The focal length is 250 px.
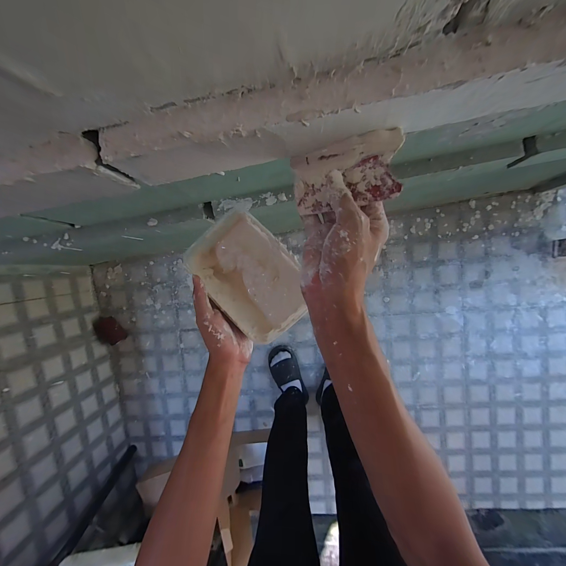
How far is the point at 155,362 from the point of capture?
3.675 ft

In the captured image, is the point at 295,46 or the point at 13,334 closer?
the point at 295,46

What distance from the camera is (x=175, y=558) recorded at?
0.836 feet

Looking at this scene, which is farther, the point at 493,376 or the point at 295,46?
the point at 493,376

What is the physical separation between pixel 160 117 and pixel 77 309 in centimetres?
106.9

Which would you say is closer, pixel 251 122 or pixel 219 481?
pixel 251 122

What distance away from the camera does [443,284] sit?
3.319 ft

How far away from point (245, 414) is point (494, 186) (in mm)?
1331

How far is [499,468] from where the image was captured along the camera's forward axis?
104.2 cm

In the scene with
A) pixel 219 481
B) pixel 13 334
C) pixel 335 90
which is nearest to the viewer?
pixel 335 90

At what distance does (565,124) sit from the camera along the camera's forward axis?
0.427 metres

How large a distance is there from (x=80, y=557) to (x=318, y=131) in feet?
3.787

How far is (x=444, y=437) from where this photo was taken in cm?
105.1

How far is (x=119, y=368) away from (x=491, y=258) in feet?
5.286

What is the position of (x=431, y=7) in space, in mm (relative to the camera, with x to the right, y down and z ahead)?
(104, -194, 177)

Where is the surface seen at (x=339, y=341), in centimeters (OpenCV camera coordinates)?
(4.9, 5.2, 22.1)

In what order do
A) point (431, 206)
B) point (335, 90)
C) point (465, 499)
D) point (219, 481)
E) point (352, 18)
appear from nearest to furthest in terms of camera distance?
point (352, 18) → point (335, 90) → point (219, 481) → point (431, 206) → point (465, 499)

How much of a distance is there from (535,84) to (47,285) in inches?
50.55

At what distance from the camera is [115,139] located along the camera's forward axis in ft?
0.795

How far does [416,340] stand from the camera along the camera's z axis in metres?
1.050

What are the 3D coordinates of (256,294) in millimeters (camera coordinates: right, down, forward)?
(-39, 17, 368)

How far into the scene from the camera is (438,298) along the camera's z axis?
1.012 metres

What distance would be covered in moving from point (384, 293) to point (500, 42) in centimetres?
89.7
